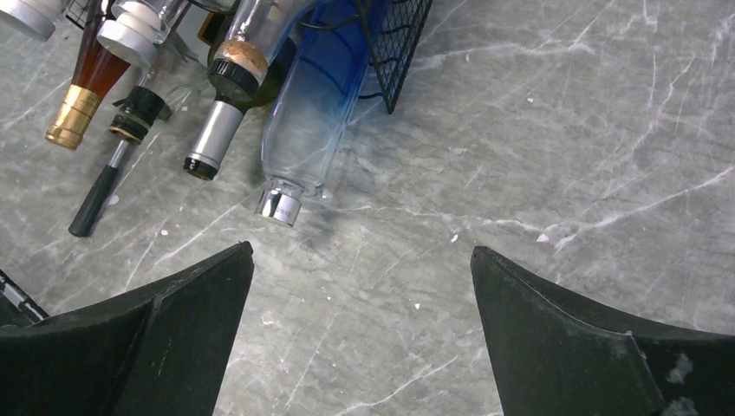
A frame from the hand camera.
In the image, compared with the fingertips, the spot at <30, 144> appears higher.
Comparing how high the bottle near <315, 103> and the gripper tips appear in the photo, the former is higher.
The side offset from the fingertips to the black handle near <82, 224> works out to 302 millimetres to the left.
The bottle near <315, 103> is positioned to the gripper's left.
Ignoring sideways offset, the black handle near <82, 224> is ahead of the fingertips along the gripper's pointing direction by 155 millimetres.
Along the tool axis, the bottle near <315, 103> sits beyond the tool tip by 189 millimetres.
